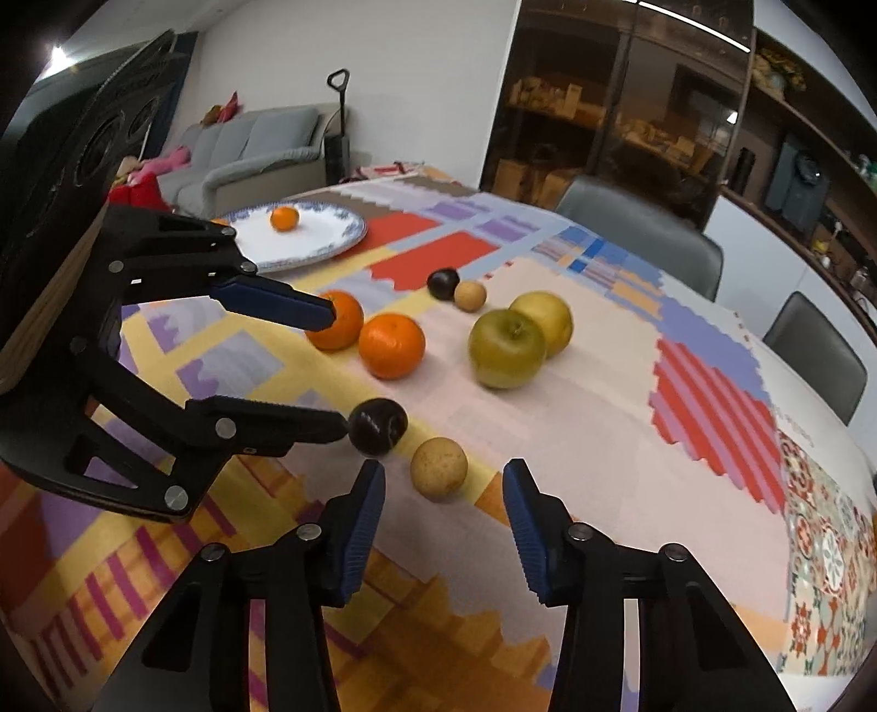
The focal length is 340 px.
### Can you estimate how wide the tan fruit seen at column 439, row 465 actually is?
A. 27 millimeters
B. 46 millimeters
A

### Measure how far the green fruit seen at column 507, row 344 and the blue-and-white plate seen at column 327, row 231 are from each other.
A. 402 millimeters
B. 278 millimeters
B

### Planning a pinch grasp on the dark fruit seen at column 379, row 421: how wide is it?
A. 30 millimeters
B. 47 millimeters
A

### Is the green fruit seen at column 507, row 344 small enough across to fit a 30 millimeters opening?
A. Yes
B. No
B

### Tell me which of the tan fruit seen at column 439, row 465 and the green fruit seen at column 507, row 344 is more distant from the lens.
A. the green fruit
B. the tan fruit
A

